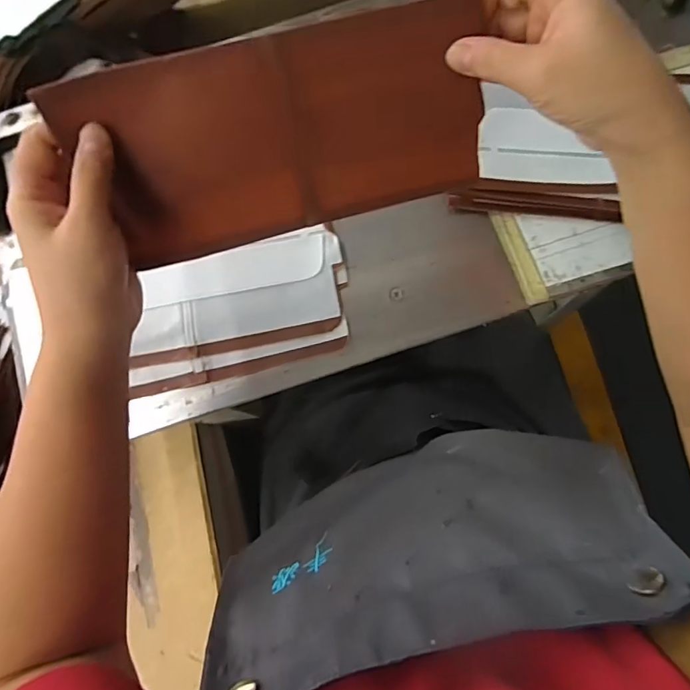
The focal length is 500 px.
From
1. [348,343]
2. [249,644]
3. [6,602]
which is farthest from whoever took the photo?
[348,343]

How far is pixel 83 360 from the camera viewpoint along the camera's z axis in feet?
0.89

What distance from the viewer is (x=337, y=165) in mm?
303

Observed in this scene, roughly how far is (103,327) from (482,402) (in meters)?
0.40

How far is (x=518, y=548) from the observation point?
228mm

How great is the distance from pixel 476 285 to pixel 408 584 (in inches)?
9.48

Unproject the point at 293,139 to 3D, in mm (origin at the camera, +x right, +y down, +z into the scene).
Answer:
(-29, -117, 288)

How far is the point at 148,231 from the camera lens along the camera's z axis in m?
0.30

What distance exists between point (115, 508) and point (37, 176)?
19.4 centimetres

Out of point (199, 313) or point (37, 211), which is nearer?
point (37, 211)

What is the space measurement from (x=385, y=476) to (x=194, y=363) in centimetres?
17.9

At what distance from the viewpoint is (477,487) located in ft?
0.88

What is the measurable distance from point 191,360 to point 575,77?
1.033 ft

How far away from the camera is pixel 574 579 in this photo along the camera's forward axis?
210 millimetres

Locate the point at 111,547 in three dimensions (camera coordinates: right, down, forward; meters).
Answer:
(-0.144, 0.125, 0.313)

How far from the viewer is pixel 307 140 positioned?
289 millimetres

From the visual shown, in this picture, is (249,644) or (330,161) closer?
(249,644)

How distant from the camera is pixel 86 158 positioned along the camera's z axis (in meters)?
0.26

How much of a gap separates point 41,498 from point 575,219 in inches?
16.14

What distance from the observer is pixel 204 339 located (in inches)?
15.78

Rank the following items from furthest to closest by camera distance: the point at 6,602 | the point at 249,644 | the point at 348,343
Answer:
the point at 348,343, the point at 6,602, the point at 249,644

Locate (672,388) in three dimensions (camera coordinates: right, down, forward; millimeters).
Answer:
(218, 29, 326)
